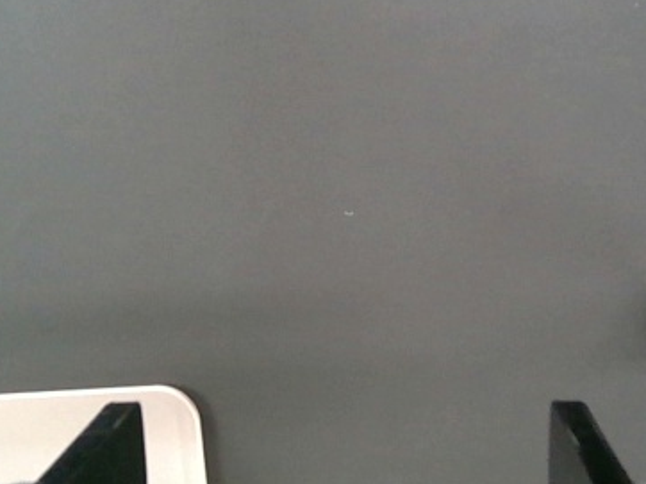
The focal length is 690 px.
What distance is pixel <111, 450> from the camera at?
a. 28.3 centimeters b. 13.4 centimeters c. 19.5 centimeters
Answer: b. 13.4 centimeters
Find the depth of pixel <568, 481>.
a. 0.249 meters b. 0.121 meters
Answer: b. 0.121 meters
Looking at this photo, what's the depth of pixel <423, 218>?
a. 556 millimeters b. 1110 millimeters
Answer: a. 556 millimeters
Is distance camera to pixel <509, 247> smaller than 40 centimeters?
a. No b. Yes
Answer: a. No
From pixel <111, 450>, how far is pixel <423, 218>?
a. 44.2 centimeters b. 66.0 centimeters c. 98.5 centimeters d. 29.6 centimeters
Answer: a. 44.2 centimeters
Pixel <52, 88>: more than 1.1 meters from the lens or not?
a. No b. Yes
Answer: a. No
